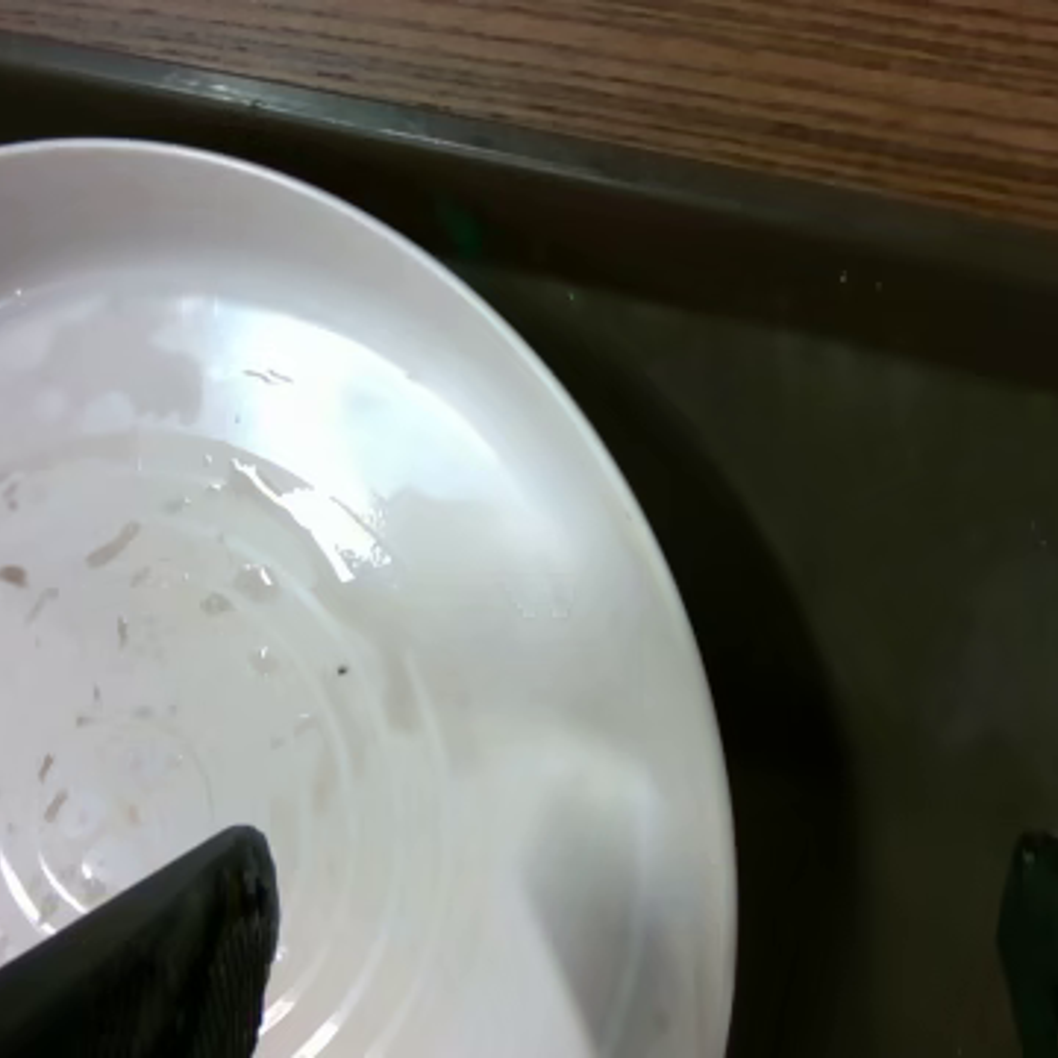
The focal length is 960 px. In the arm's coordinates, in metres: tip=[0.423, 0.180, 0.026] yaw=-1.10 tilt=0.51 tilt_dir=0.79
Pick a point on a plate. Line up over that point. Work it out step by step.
Plate: at (107, 383)
Where the gripper would land: (676, 807)
Error right in the picture ≈ -0.088 m
Error up in the picture ≈ 0.059 m
Picture right, in the arm's axes = (cos(yaw), sin(yaw)) = (cos(-1.10), sin(-1.10)) = (0.454, -0.891)
Picture up, in the arm's axes = (-sin(yaw), cos(yaw)) = (0.891, 0.454)
Move = error right × picture right + error up × picture up = -0.088 × (0.454, -0.891) + 0.059 × (0.891, 0.454) = (0.013, 0.105) m
Goal = tip + move = (0.423, 0.180) + (0.013, 0.105) = (0.436, 0.285) m
Distance to move = √(0.013² + 0.105²) = 0.106 m
Lined up before moving (within 0.02 m)? 0.106 ≥ 0.02, so no
